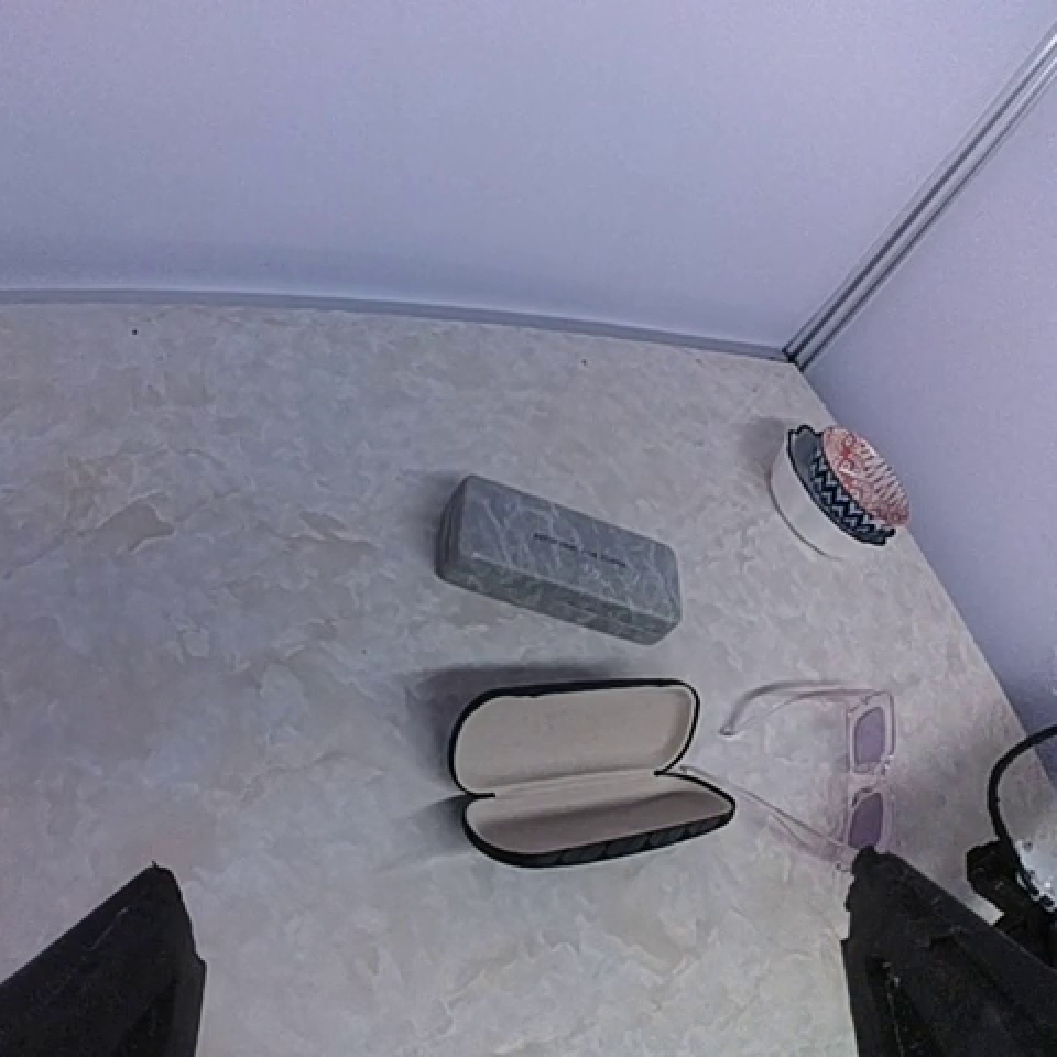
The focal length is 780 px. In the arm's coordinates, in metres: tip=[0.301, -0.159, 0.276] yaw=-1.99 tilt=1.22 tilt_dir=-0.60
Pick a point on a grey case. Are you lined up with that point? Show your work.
Grey case: at (516, 549)
Spot straight below the gripper: (246, 1022)
Offset right in the picture: about 0.116 m
Offset up in the picture: about 0.276 m
Picture right, in the arm's axes = (cos(yaw), sin(yaw)) = (cos(-1.99), sin(-1.99)) = (-0.407, -0.913)
Picture up, in the arm's axes = (-sin(yaw), cos(yaw)) = (0.913, -0.407)
Move = offset right * picture right + offset up * picture up = 0.116 * (-0.407, -0.913) + 0.276 * (0.913, -0.407) = (0.205, -0.218) m
New position = tip + move = (0.301, -0.159) + (0.205, -0.218) = (0.506, -0.377) m
Distance to move = sqrt(0.205^2 + (-0.218)^2) = 0.299 m
Lined up (within 0.02 m)? 0.299 >= 0.02, so no
